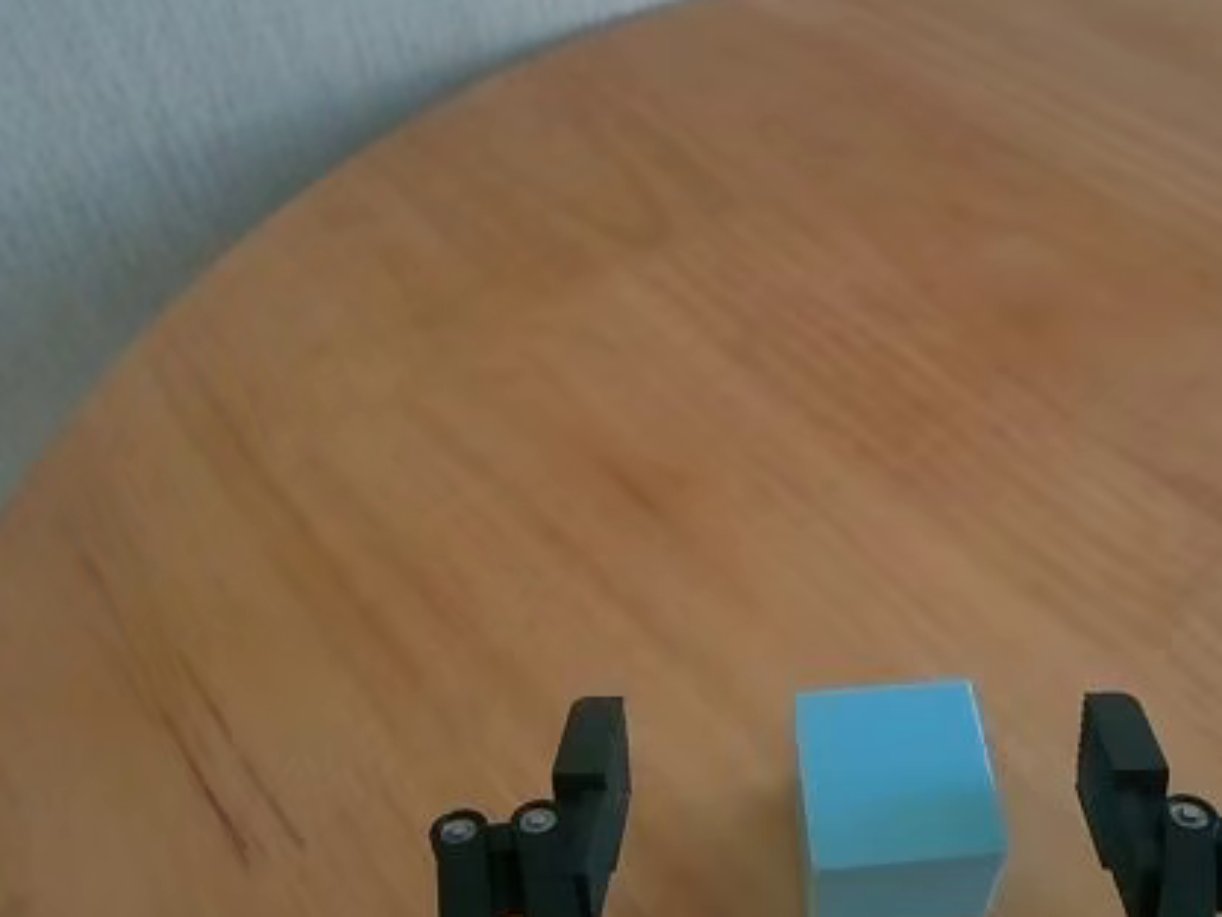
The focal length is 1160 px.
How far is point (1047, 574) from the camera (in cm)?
24.4
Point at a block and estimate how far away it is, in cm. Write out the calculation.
Position in the image: (903, 818)
Edges: (804, 815), (1001, 802)
Span in the image = √((1001 − 804)² + (815 − 802)²) = 197 px
Physical span ≈ 3.0 cm
Distance from the camera = focal length × physical span / span in the image = 1160 × 3.0 / 197 = 17.7 cm
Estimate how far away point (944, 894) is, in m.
0.183
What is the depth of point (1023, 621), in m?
0.237
